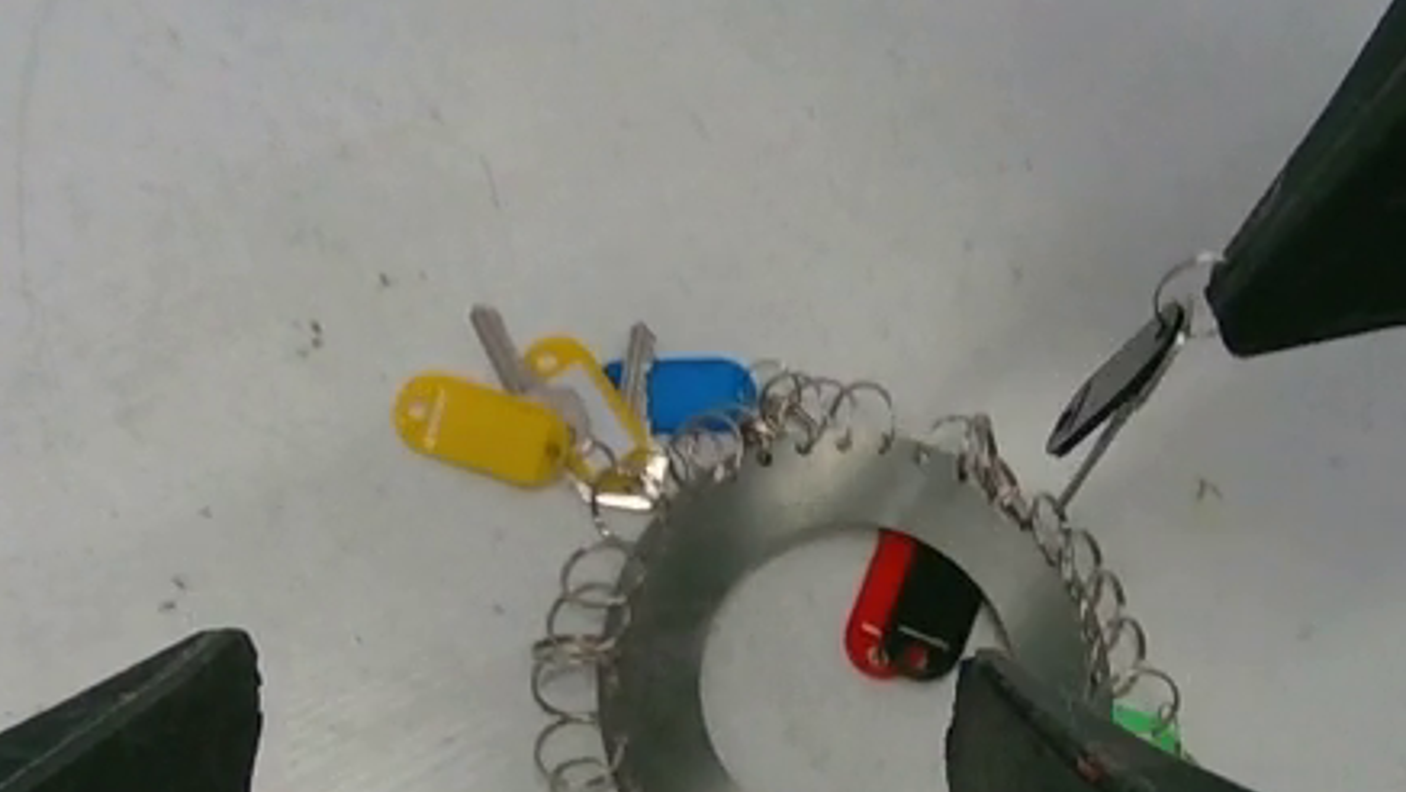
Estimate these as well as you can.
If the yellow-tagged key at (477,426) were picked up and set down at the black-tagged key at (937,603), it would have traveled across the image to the right.
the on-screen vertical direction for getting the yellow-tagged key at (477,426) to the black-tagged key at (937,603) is down
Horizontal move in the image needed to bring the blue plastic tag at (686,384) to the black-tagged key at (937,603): right.
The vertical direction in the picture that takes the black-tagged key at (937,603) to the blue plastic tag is up.
